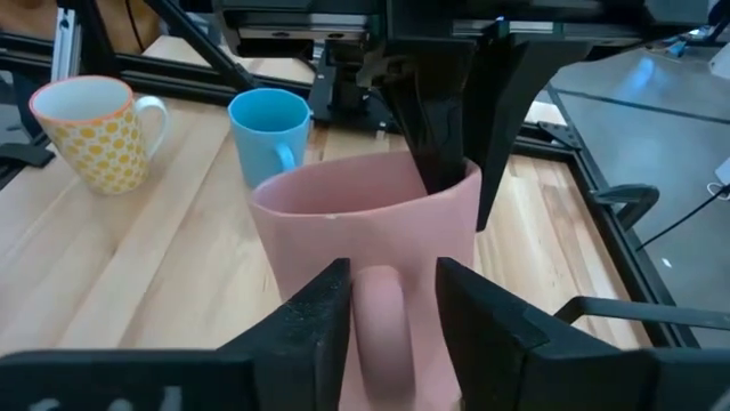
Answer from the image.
If the photo is trimmed a little at a time from the bottom, which of the handle at <379, 301> or the mug at <84, 107> gets cut off first?
the handle
To close the gap between the handle at <379, 301> and the mug at <84, 107> by moving only the handle at <379, 301>, which way should the arm slide it in the image, left or right?
left
Suppose someone stood far beyond both objects, looking straight back toward the camera. Which would be nearer to them, the handle at <379, 301> or the mug at <84, 107>?
the mug
To approach the mug at <84, 107> from the side facing the handle at <379, 301>, do I come in from the right or left, in the camera view?
right
